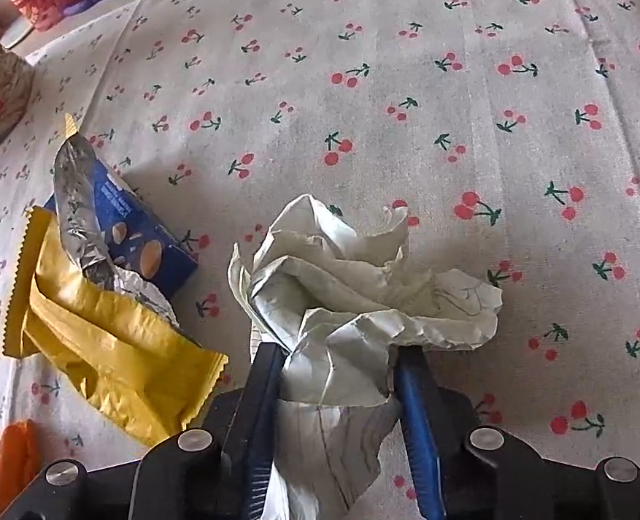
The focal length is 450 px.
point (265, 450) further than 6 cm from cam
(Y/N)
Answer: Y
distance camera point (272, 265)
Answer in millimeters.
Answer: 120 mm
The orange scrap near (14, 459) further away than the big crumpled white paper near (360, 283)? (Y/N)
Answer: Y
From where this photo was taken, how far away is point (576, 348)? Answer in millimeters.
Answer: 131 mm
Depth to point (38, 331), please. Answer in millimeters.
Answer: 176 mm
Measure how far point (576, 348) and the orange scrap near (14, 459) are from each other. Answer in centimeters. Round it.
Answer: 24 cm
